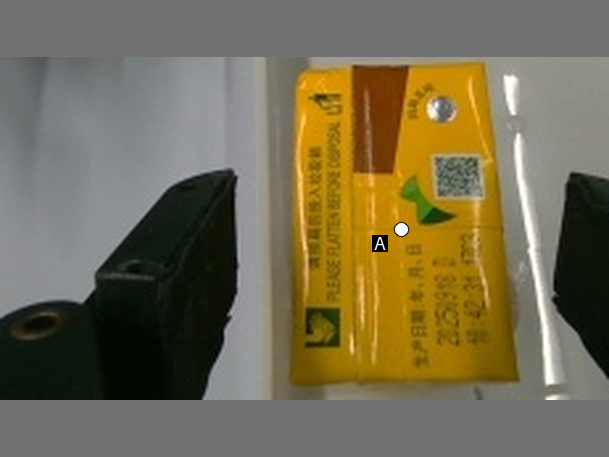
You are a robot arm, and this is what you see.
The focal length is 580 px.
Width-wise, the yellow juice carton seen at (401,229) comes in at 0.04 m.
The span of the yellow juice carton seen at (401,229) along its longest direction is 0.06 m.
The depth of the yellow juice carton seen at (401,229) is 0.11 m.
